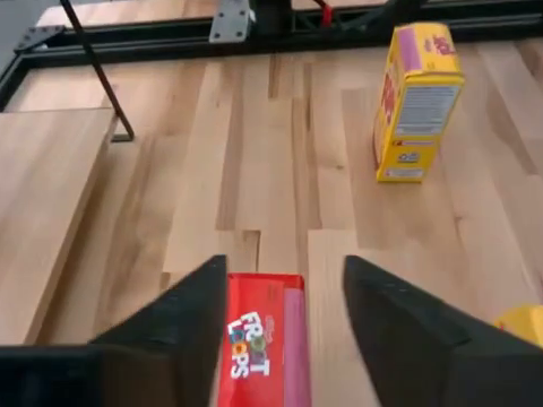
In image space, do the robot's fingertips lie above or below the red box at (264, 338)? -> above
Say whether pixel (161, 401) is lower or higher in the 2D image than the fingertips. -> lower
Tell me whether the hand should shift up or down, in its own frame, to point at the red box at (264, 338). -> down
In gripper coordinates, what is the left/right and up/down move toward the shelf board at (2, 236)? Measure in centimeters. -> left: 22.8 centimeters; down: 7.7 centimeters
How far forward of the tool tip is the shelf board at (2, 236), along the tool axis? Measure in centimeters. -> 19.0 centimeters
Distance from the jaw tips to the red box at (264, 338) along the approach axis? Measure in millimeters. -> 39 millimeters
